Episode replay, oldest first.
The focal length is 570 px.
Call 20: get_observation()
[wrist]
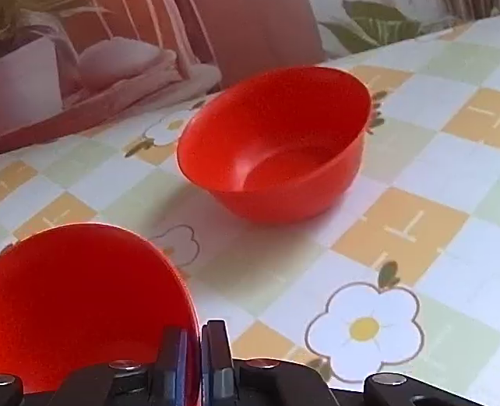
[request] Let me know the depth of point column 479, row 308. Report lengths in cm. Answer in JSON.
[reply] {"value_cm": 25.9}
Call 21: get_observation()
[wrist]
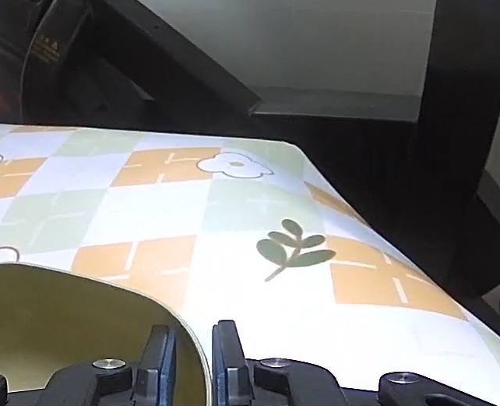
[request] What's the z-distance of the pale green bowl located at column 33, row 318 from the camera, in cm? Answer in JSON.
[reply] {"value_cm": 19.0}
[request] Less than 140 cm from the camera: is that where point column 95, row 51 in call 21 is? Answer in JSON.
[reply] {"value": true}
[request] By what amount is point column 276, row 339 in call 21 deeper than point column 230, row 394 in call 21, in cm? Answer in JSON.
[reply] {"value_cm": 9.2}
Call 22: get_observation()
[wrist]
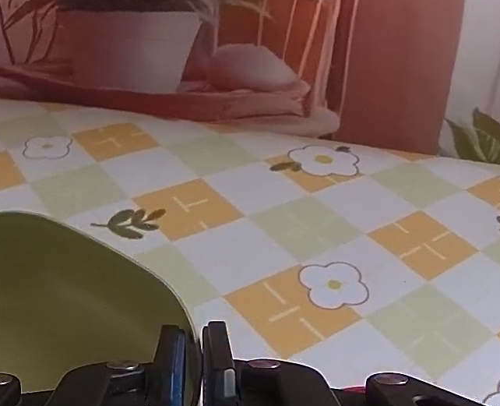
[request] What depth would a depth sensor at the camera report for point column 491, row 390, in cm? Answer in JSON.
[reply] {"value_cm": 28.0}
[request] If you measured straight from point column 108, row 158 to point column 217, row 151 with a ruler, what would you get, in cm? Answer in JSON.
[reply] {"value_cm": 8.6}
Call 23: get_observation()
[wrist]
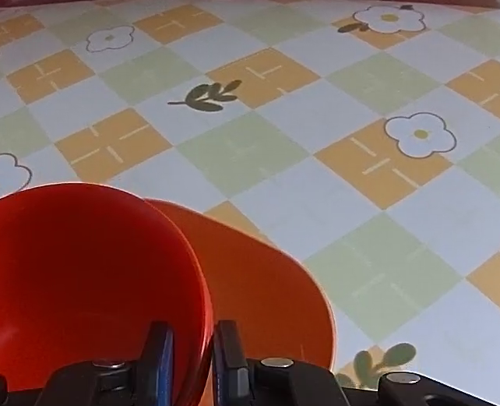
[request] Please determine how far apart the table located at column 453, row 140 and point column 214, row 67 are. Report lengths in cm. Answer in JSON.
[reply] {"value_cm": 17.1}
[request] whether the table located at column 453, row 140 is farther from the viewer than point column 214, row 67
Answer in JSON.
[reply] {"value": false}
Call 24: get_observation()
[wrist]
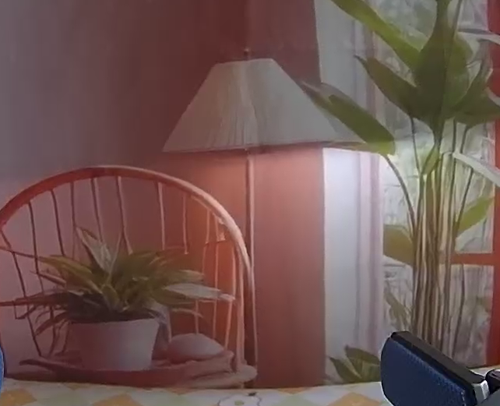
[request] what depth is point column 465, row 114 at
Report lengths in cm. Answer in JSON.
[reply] {"value_cm": 84.4}
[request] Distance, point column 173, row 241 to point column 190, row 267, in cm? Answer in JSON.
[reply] {"value_cm": 5.0}
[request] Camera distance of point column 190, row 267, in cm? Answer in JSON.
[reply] {"value_cm": 86.1}
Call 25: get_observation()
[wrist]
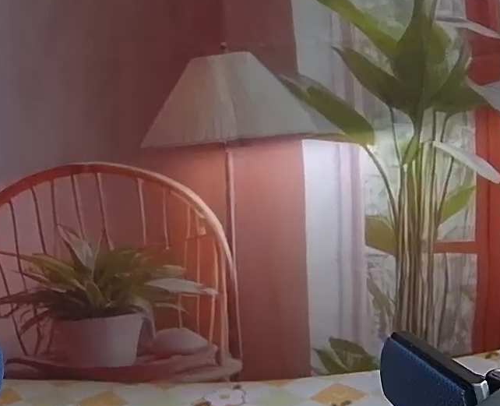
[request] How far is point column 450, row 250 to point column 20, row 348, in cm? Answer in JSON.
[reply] {"value_cm": 71.1}
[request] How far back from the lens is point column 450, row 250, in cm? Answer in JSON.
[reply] {"value_cm": 90.3}
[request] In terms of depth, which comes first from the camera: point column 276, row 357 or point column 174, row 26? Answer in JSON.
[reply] {"value": "point column 174, row 26"}
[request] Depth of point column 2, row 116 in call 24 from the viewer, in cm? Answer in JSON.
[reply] {"value_cm": 74.7}
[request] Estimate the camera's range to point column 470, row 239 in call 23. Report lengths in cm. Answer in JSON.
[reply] {"value_cm": 27.5}
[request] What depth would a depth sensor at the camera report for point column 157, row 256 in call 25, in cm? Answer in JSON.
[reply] {"value_cm": 85.2}
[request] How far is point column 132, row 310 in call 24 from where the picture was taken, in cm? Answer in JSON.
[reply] {"value_cm": 87.6}
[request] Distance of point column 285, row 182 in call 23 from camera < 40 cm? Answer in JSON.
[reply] {"value": true}
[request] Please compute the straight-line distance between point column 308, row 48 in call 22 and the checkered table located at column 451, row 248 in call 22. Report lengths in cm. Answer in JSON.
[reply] {"value_cm": 27.4}
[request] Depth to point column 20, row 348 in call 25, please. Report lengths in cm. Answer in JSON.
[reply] {"value_cm": 87.1}
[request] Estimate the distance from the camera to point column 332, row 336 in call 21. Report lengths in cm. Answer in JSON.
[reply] {"value_cm": 18.9}
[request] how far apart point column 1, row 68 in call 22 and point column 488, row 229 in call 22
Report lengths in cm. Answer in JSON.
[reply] {"value_cm": 50.0}
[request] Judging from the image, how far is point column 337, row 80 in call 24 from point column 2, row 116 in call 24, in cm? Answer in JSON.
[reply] {"value_cm": 47.1}
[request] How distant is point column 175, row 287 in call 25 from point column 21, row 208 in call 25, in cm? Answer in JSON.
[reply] {"value_cm": 26.0}
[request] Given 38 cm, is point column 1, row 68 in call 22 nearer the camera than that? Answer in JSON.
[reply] {"value": false}
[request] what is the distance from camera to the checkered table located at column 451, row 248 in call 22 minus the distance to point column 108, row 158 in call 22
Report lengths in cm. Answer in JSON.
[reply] {"value_cm": -6.2}
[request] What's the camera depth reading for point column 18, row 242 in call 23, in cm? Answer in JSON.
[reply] {"value_cm": 17.7}
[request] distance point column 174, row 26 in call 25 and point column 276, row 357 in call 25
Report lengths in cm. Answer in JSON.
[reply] {"value_cm": 53.8}
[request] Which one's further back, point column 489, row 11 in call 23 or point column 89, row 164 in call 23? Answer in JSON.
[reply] {"value": "point column 489, row 11 in call 23"}
